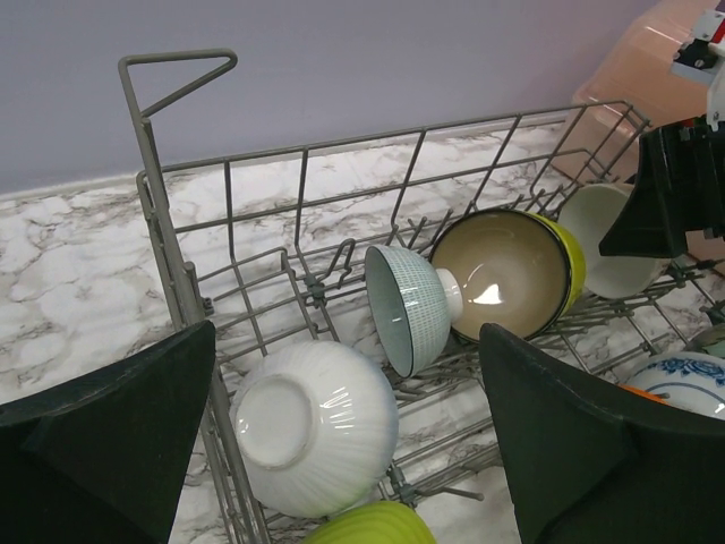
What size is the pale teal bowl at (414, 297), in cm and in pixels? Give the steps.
Physical size: about 9.3 cm
Edges: (402, 248), (431, 364)
Size in pixels = sqrt((431 - 402)^2 + (364 - 248)^2) = 120 px
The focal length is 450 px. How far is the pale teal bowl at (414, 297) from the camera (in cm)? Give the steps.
Depth = focal length * physical size / size in pixels = 450 * 9.3 / 120 = 34.9 cm
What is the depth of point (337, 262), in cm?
46.8
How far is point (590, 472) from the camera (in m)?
0.076
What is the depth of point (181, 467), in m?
0.122
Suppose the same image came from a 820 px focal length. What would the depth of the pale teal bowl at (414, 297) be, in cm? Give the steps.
Depth = focal length * physical size / size in pixels = 820 * 9.3 / 120 = 63.6 cm
